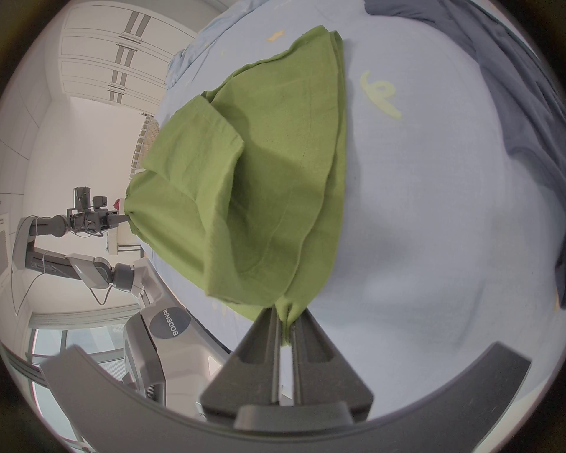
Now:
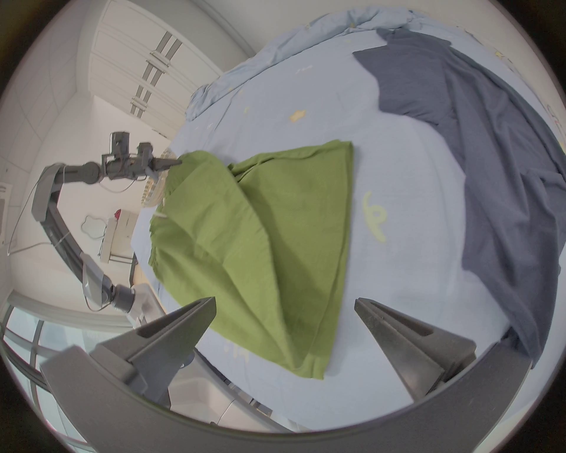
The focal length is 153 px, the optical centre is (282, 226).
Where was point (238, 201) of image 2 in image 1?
[207, 117]
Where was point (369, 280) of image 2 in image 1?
[389, 168]
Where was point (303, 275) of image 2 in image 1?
[289, 176]
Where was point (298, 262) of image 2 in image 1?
[280, 162]
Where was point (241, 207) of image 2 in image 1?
[210, 123]
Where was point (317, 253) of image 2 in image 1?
[306, 143]
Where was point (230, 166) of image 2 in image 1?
[203, 93]
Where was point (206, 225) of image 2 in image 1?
[177, 159]
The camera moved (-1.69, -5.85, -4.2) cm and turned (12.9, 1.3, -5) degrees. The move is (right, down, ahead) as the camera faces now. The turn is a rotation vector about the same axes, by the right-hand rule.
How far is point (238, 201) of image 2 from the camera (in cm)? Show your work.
Match in image 1: (207, 117)
Lens distortion: too large to triangulate
Depth by eye ≈ 19.8 cm
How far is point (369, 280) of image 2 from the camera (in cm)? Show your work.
Match in image 1: (389, 168)
Lens distortion: too large to triangulate
Depth by eye ≈ 12.0 cm
